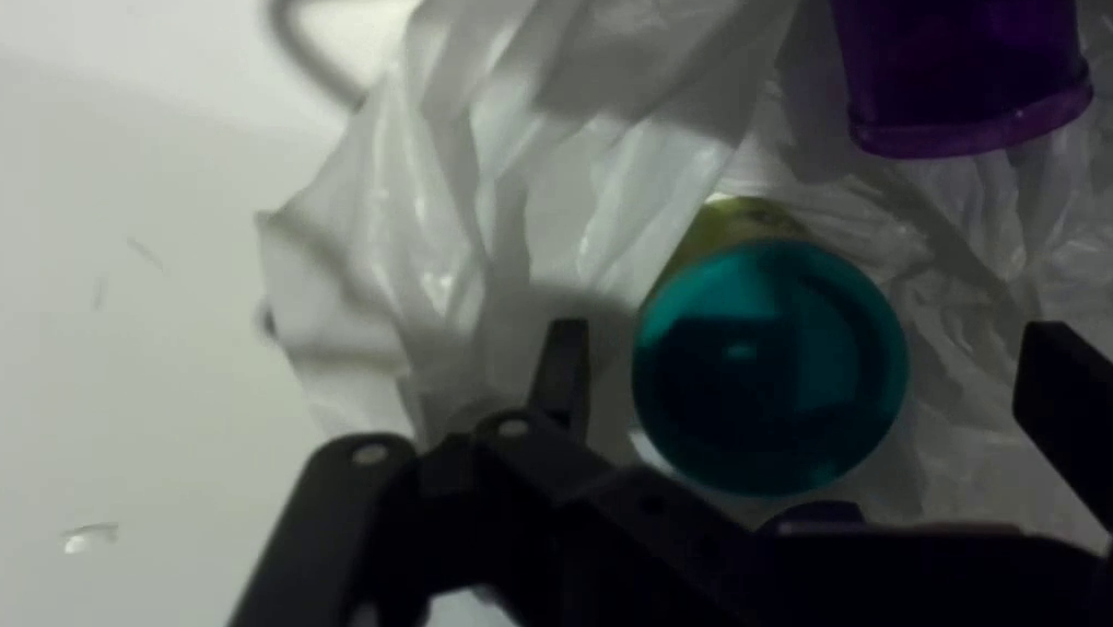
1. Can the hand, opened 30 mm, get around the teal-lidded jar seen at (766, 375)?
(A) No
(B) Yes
A
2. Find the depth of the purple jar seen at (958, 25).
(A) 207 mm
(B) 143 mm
B
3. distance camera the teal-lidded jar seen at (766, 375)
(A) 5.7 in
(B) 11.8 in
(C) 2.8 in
A
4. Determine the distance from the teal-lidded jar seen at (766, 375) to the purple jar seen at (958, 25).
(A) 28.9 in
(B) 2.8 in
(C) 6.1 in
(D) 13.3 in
B
